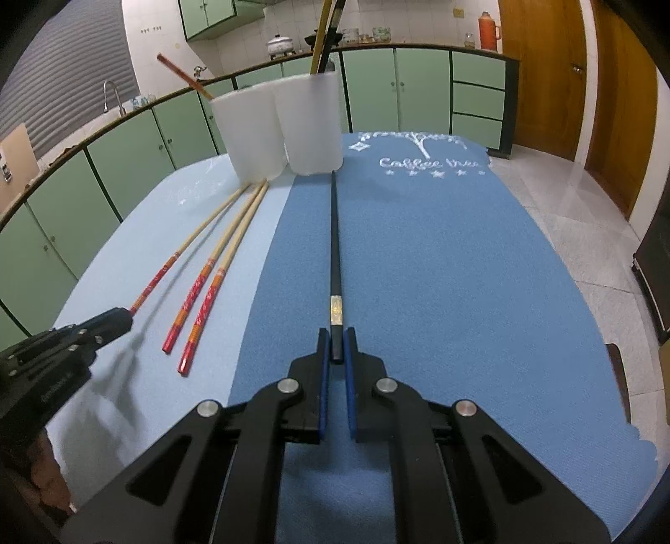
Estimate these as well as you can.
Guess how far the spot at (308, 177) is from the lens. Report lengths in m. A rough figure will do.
Roughly 0.29 metres.
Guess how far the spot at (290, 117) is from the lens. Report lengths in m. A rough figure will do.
Roughly 0.24 metres.
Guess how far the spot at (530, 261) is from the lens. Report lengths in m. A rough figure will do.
Roughly 0.16 metres.
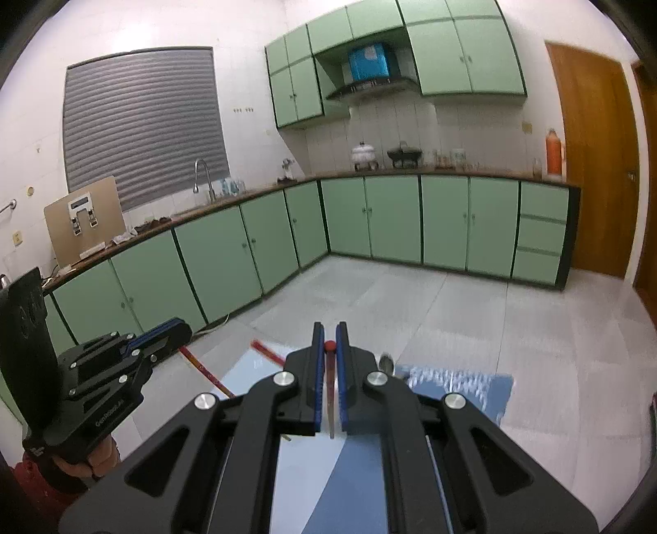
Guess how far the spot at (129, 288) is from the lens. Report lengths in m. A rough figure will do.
Roughly 1.09 metres.
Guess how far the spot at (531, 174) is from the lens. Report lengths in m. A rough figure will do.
Roughly 1.20 metres.
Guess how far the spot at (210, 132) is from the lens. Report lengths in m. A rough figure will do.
Roughly 1.79 metres.
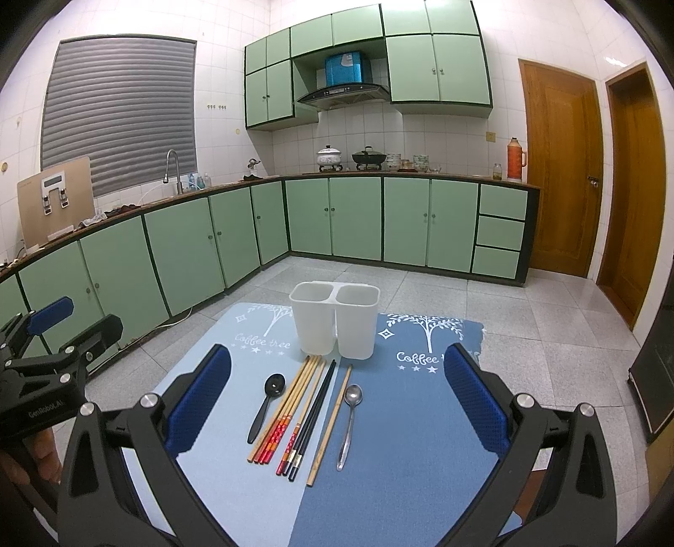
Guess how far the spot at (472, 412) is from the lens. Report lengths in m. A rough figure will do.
Roughly 0.08 metres.
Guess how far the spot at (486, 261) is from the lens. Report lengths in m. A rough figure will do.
Roughly 1.71 metres.
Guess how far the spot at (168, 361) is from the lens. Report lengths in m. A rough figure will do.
Roughly 1.12 metres.
